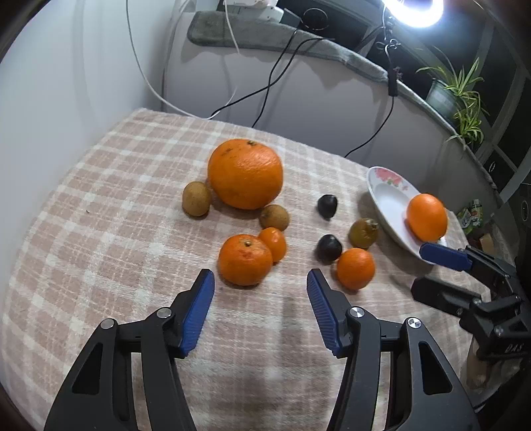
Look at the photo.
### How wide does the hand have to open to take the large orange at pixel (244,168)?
6.7 centimeters wide.

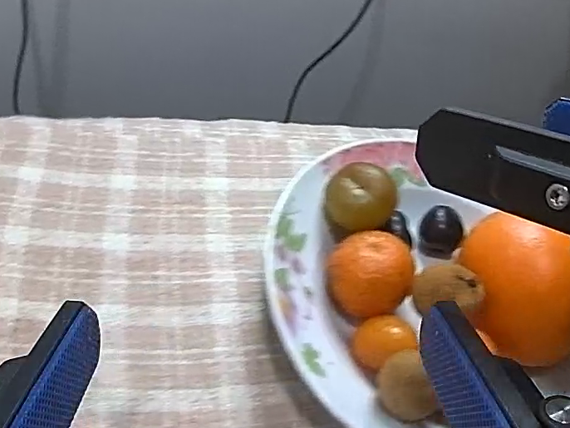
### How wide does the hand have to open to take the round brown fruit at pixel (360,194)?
3.3 centimeters wide.

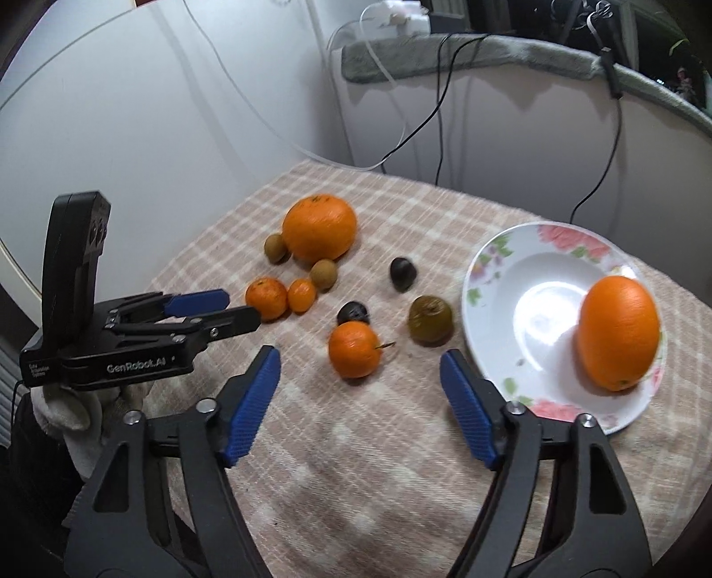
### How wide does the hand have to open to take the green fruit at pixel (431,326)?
3.1 centimeters wide.

